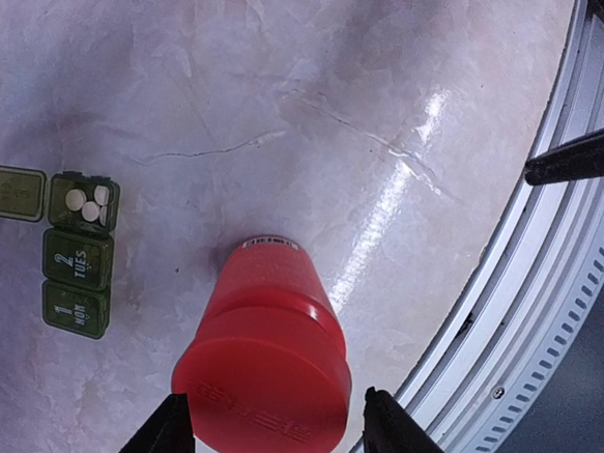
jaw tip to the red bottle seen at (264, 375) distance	0.016 meters
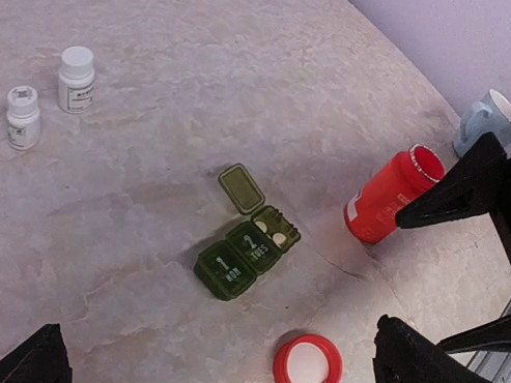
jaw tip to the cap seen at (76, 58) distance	0.272 meters
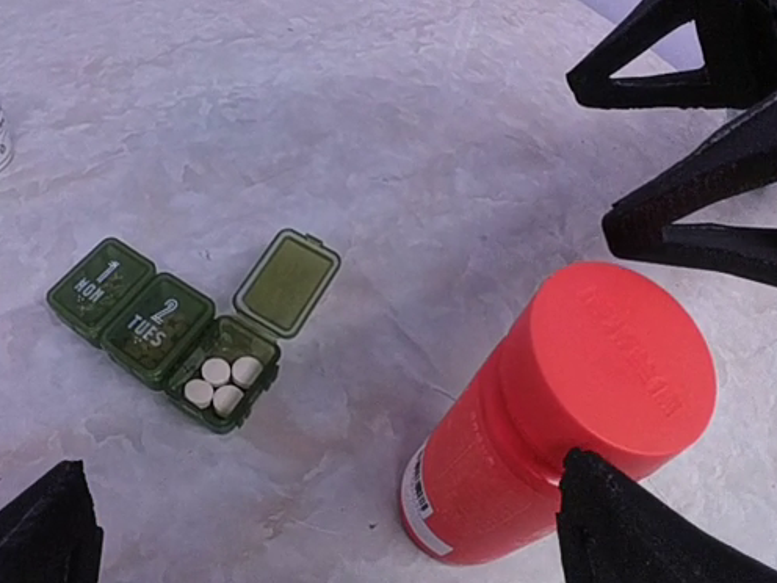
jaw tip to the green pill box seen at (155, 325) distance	0.116 meters
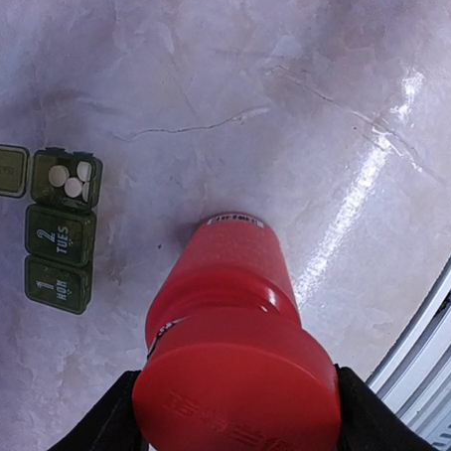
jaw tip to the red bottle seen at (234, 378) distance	0.029 meters
